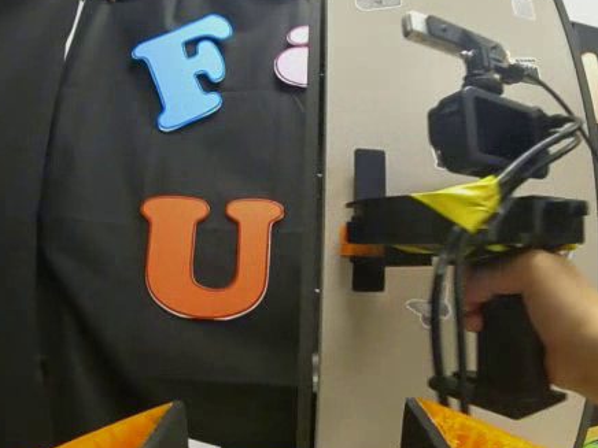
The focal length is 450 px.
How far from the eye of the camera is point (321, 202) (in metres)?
0.457

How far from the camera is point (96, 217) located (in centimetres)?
89.8

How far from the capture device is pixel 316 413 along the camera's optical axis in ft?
1.414

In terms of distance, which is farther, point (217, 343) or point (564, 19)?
point (217, 343)

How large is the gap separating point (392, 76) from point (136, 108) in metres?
0.726

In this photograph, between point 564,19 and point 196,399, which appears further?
point 196,399

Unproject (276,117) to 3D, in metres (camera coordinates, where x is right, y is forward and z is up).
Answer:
(-0.054, 0.994, 0.283)

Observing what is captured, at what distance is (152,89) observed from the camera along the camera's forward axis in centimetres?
99.9

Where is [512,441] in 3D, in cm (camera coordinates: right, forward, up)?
(6.4, 10.7, -7.6)

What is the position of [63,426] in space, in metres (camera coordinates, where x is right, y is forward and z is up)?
(-0.564, 0.836, -0.553)

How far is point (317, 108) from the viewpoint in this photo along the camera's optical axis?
473 millimetres

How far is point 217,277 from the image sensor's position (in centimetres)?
90.3

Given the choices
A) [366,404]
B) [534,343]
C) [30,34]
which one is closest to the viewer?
[534,343]

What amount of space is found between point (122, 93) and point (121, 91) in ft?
0.033

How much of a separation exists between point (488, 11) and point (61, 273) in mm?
973

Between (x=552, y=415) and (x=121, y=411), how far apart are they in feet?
2.881

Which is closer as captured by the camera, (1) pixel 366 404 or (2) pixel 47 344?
(1) pixel 366 404

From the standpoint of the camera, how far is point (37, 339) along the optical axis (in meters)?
0.824

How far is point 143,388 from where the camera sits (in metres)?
0.858

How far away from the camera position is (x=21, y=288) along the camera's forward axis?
793mm

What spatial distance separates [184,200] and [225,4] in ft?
2.112

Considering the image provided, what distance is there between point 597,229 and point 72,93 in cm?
110.9

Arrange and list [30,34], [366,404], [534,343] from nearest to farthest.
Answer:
1. [534,343]
2. [366,404]
3. [30,34]
